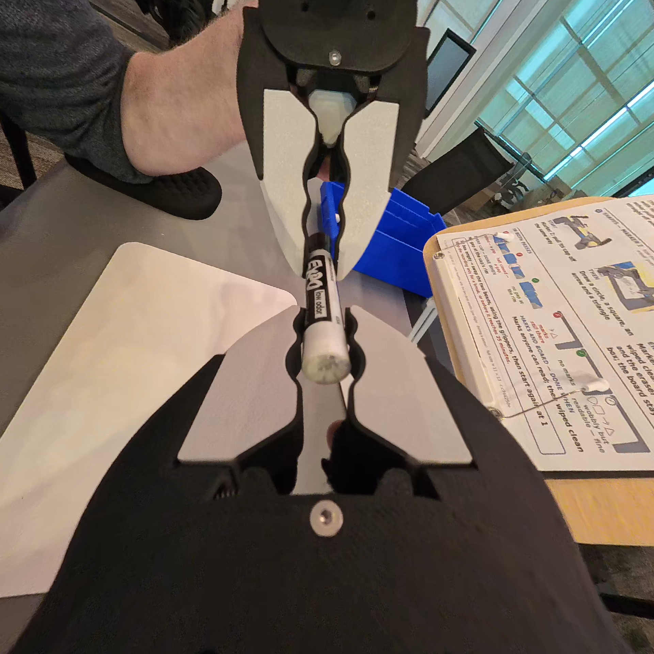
Question: For this image, determine the depth of point [508, 408].
Answer: 22.3 centimeters

Question: From where the camera stands, is point [29, 544] or point [142, 418] closer?
Answer: point [29, 544]

Question: Out of point [531, 363] and point [335, 359], which is closer in?
Answer: point [335, 359]

Question: Measured from the camera, is point [227, 252] farther than point [26, 252]?
Answer: yep

